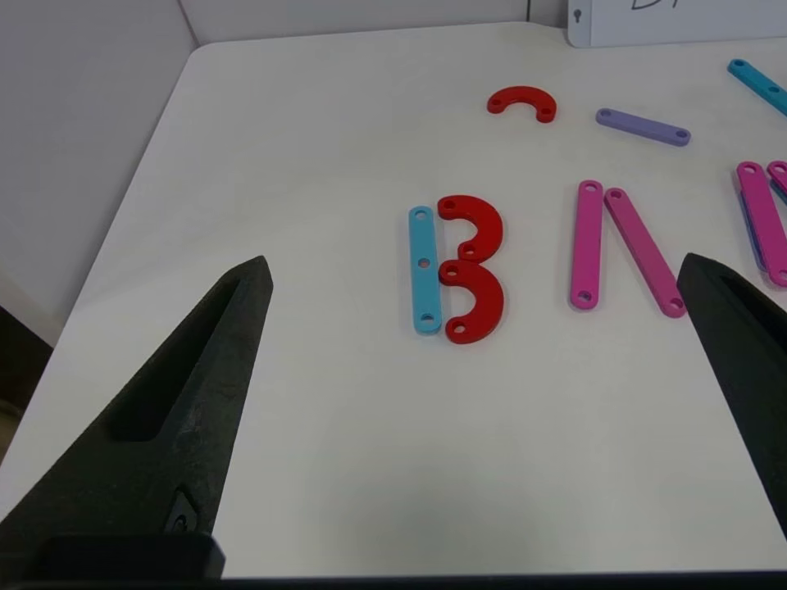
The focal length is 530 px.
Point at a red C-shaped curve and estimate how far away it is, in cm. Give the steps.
Location: (511, 95)
Edges: (491, 96), (556, 108)
Apparent span = √((556 - 491)² + (108 - 96)²) = 66 px
True span ≈ 6.5 cm
Depth = focal length · true span / apparent span = 530 · 6.5 / 66 = 52.2 cm
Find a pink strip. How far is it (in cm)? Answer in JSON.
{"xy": [639, 240], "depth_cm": 40.0}
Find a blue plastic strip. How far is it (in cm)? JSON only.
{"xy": [766, 88], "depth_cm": 49.8}
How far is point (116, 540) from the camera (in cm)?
6.1
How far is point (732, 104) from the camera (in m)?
0.50
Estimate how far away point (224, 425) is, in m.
0.09
